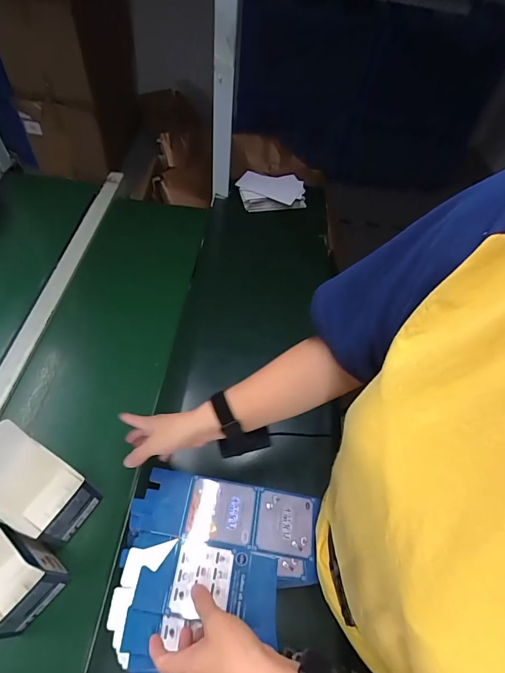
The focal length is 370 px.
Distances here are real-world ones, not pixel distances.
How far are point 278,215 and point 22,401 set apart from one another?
757 millimetres

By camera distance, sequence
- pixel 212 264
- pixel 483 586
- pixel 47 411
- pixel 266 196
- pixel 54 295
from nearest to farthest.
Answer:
pixel 483 586, pixel 47 411, pixel 54 295, pixel 266 196, pixel 212 264

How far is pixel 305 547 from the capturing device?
1.497ft

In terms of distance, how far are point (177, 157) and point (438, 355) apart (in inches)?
41.10

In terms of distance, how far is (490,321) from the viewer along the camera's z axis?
21.0 centimetres

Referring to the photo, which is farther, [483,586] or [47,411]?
[47,411]

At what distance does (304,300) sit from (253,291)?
214 mm

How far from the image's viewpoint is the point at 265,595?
41.5 centimetres

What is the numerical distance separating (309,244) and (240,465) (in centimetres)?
76.1

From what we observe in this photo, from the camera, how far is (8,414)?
1.892ft

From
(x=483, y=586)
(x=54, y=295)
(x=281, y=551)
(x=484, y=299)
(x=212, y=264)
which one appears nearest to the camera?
(x=483, y=586)

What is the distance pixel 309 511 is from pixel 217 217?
2.364ft

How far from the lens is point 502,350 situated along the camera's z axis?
0.662ft

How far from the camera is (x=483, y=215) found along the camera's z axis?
23.7cm

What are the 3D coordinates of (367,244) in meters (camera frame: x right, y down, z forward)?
(0.558, -0.446, 1.860)

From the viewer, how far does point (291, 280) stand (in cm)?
127.2

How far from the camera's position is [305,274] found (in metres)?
1.27

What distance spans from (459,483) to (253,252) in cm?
97.6

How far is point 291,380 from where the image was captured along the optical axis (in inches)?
16.49

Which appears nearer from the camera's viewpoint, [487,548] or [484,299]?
[487,548]

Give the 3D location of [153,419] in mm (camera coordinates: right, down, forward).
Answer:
(-128, 108, 461)

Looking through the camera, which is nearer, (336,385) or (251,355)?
(336,385)

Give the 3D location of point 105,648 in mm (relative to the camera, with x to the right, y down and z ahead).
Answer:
(-179, 378, 412)
